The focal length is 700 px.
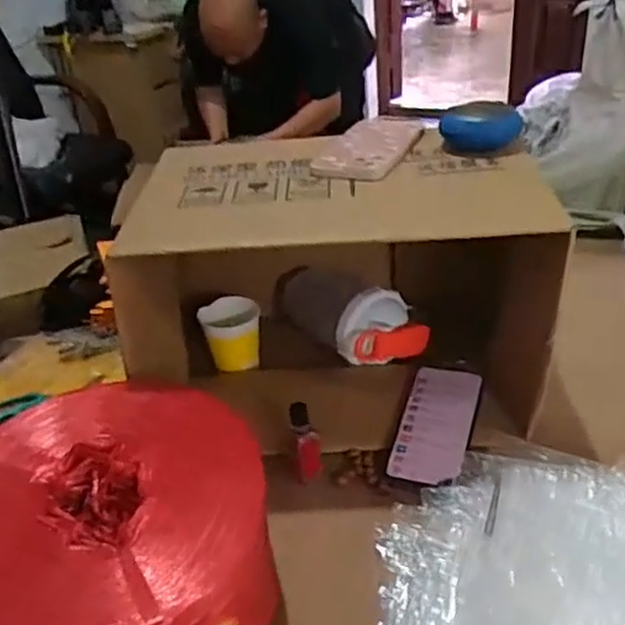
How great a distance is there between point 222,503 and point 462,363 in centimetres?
40.9

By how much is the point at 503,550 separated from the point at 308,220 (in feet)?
1.116

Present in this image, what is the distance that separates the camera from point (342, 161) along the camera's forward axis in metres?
0.737

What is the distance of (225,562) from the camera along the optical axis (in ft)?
1.518

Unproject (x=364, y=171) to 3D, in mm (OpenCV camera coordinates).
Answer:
(52, -140, 715)

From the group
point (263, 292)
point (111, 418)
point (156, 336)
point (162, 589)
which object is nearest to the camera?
point (162, 589)

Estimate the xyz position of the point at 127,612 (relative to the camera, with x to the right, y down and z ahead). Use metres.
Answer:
(-0.122, 0.197, 0.441)

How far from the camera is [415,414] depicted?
73.5cm

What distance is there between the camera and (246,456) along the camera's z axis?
0.555 meters

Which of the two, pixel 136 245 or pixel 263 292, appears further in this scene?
pixel 263 292

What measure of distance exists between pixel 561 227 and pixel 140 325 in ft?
1.301

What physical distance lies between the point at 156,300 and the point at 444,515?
34.9 cm

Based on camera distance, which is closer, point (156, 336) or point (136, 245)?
point (136, 245)

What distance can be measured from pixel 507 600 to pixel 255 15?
186.3cm

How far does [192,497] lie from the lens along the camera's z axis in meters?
0.513

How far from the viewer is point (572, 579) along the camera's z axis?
0.534 meters

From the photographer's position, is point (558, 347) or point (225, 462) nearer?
point (225, 462)

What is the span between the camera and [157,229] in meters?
0.625

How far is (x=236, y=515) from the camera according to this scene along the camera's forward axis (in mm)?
497

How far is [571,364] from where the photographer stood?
1075mm

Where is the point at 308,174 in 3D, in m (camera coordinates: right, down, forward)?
(-0.005, -0.140, 0.730)

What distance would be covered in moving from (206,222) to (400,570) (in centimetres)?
35.3

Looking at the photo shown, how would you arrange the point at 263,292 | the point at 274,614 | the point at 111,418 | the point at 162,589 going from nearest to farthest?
the point at 162,589, the point at 274,614, the point at 111,418, the point at 263,292
